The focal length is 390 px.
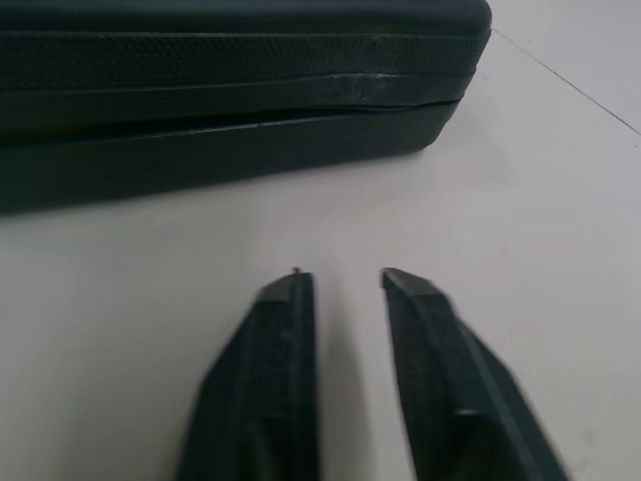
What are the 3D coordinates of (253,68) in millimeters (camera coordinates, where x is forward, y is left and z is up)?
(104, 18, 46)

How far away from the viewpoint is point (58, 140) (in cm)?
10.2

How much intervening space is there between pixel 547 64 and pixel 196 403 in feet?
0.929

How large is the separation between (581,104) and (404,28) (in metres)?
0.167

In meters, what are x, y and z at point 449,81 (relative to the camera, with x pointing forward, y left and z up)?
(0.136, -0.044, 0.056)

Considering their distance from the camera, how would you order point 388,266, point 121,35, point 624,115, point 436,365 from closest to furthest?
point 436,365 < point 121,35 < point 388,266 < point 624,115

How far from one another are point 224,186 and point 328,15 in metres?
0.063

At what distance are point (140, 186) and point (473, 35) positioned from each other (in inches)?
4.63

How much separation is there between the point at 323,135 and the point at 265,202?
30 millimetres

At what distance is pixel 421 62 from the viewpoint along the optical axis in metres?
0.126

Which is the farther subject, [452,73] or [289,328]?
[452,73]

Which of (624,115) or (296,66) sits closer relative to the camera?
(296,66)

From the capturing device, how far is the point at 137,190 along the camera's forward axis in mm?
124

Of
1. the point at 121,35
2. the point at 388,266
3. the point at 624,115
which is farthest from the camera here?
the point at 624,115

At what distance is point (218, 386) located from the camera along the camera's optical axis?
61 mm

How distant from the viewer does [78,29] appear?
8.4 centimetres

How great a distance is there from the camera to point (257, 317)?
7.2cm

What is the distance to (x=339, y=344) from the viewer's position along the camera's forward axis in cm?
9.8

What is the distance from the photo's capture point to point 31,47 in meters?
0.084

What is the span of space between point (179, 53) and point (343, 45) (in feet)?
0.146

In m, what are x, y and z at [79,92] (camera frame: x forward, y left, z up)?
(0.094, 0.059, 0.036)

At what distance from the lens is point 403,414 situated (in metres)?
0.078

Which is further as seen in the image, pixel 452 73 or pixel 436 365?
pixel 452 73
